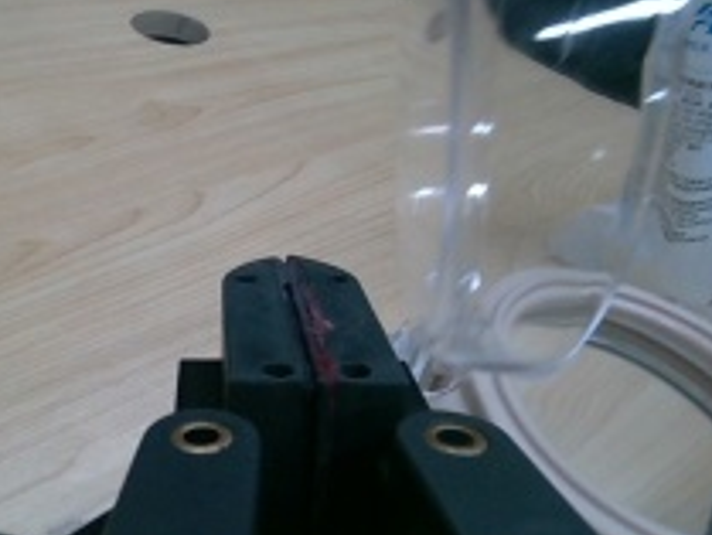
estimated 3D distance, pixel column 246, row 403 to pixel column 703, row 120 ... 26.2 centimeters
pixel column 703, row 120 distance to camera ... 29.4 centimeters
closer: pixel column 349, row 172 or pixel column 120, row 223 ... pixel column 120, row 223
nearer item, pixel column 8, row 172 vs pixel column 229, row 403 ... pixel column 229, row 403
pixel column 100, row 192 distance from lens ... 30.5 centimeters
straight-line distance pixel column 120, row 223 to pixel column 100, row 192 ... 2.1 centimeters
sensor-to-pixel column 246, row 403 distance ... 8.0 centimeters
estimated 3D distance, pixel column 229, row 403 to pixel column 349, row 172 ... 30.5 centimeters
